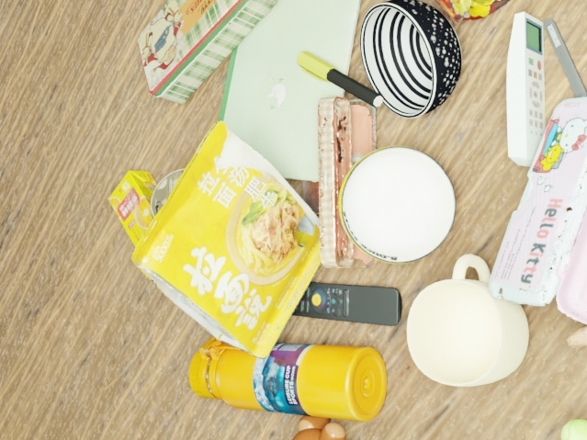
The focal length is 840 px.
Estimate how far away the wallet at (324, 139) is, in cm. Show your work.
Edges: (343, 97), (310, 207)
Actual size ≈ 13.0 cm
Size in pixels = √((343 - 310)² + (207 - 97)²) = 115 px
Depth = focal length · actual size / size in pixels = 840 · 13.0 / 115 = 95.0 cm
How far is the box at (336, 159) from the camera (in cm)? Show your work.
Edges: (346, 97), (346, 267)
Actual size ≈ 18.3 cm
Size in pixels = 267 - 97 = 170 px
Depth = focal length · actual size / size in pixels = 840 · 18.3 / 170 = 90.4 cm
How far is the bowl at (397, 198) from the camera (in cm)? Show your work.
Edges: (338, 205), (455, 205)
Actual size ≈ 12.0 cm
Size in pixels = 455 - 338 = 117 px
Depth = focal length · actual size / size in pixels = 840 · 12.0 / 117 = 86.2 cm
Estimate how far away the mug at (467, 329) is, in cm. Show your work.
Edges: (427, 285), (503, 378)
Actual size ≈ 11.3 cm
Size in pixels = √((503 - 427)² + (378 - 285)²) = 120 px
Depth = focal length · actual size / size in pixels = 840 · 11.3 / 120 = 79.1 cm
